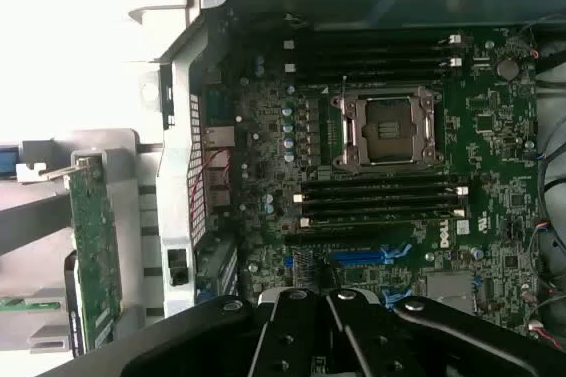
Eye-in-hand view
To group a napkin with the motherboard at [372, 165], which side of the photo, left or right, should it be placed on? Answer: right
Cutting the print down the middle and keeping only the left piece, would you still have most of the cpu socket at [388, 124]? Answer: no
